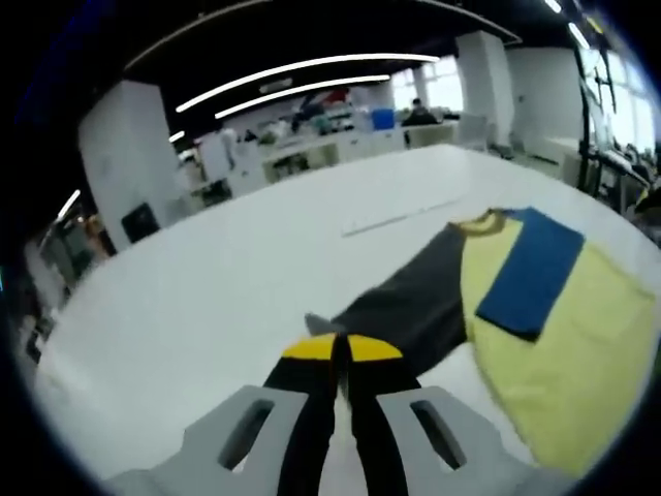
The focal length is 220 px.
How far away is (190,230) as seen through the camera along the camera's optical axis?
689 millimetres

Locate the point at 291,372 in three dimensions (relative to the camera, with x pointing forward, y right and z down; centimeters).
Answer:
(7.3, -1.8, 5.0)

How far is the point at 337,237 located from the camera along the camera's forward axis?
1.356ft

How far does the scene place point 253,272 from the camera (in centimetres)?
37.4

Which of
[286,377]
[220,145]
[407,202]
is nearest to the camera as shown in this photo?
[286,377]

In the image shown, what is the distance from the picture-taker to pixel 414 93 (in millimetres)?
4585

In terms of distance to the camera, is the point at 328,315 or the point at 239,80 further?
the point at 239,80

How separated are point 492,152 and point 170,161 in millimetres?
4663

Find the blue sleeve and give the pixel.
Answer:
(532, 271)

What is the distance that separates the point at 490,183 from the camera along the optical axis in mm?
491

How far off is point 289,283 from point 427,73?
6.188 meters

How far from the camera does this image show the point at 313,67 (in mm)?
4409

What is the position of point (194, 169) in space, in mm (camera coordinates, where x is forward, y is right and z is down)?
(1912, -1552, -784)

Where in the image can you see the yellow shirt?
[563,362]

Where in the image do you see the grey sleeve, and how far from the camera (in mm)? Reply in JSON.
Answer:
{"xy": [408, 300], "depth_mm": 246}

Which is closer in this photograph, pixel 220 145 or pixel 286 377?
pixel 286 377

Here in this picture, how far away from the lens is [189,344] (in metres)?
0.243

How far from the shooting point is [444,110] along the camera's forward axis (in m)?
3.362

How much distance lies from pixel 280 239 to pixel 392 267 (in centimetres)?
25.5

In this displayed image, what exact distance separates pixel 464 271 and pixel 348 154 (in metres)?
2.126
